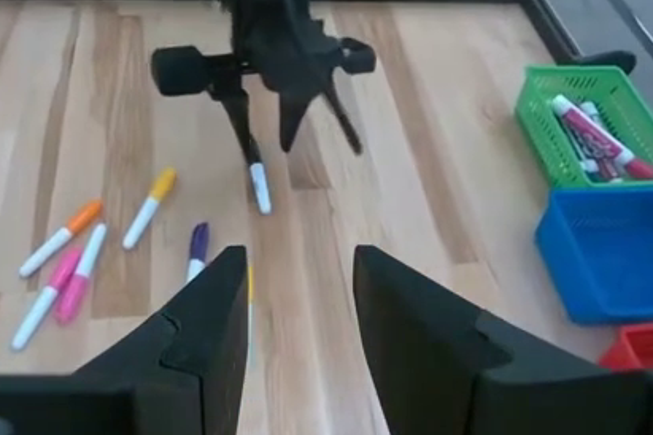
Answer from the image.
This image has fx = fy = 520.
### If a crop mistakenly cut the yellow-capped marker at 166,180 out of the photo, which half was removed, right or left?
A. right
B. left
B

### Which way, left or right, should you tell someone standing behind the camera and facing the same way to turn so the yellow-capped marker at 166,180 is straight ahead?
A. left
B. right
A

